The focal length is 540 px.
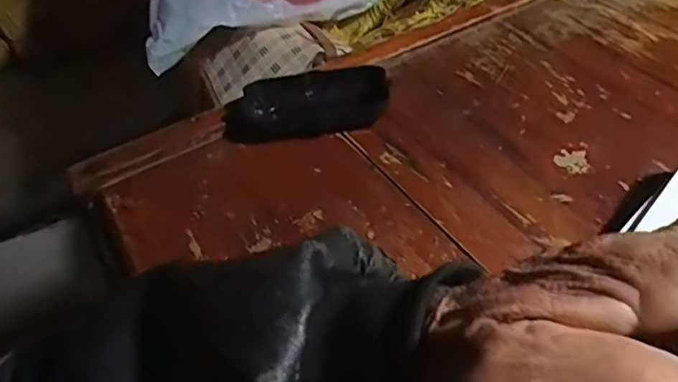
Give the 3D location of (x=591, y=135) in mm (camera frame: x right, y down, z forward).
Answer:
(188, -42, 403)

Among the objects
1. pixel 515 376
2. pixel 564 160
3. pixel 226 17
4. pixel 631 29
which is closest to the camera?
pixel 515 376

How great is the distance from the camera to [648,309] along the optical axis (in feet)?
0.401

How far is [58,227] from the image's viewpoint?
1.082 m

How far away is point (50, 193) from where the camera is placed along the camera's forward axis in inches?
38.70

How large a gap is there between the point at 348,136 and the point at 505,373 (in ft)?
1.030

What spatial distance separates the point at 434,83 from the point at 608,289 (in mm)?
353

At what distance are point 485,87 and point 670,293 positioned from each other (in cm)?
35.6

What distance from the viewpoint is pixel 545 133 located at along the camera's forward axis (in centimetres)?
41.0

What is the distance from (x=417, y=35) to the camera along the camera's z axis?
503 millimetres

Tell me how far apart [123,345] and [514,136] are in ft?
1.011

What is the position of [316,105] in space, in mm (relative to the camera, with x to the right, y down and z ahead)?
(-17, -67, 430)

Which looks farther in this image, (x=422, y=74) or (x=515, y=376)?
(x=422, y=74)

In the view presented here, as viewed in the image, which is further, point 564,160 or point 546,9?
point 546,9

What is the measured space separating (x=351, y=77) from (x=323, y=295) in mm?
280

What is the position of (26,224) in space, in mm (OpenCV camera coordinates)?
(-586, 63, 1025)

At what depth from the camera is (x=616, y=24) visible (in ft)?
1.645

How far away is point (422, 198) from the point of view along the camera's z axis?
1.216 feet

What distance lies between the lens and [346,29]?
0.638 metres

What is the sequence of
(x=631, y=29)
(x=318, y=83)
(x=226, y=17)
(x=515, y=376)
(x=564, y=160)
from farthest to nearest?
(x=226, y=17), (x=631, y=29), (x=318, y=83), (x=564, y=160), (x=515, y=376)

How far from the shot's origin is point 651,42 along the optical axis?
0.478 m

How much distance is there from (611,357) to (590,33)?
457 millimetres

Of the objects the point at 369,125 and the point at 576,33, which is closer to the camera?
the point at 369,125
